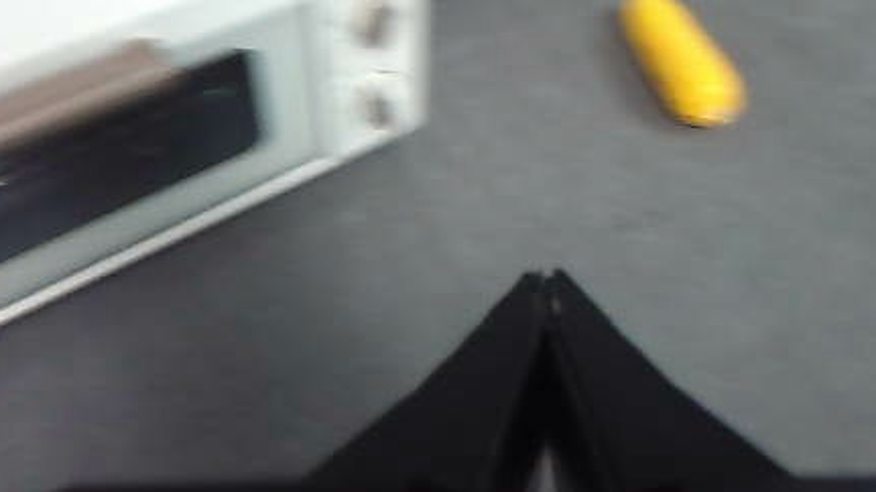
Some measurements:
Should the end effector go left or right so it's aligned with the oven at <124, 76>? Left.
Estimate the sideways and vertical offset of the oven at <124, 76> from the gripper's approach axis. 18.7 cm left, 5.7 cm down.
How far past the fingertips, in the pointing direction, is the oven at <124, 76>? 28.8 cm.
